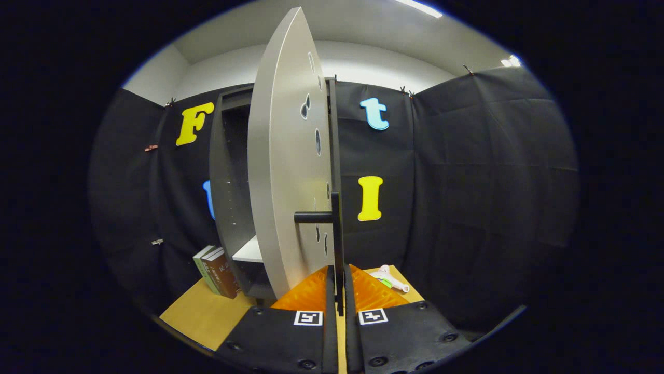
Q: in the picture how much farther away the surface at (379, 109) is than the surface at (447, 253)
A: 4.5 inches
Q: Measure the straight-line distance from the surface at (372, 240) to the surface at (445, 304).
A: 26.9 inches
Q: I need the actual distance from the surface at (431, 258) to the surface at (447, 253), not the on-screen one.
A: 4.9 inches
Q: Estimate how far the surface at (422, 87) lies from the surface at (379, 109) in the physical scene.
A: 20.4 inches
Q: Can you tell how far the surface at (445, 304) is from the camera?
A: 24.7 inches
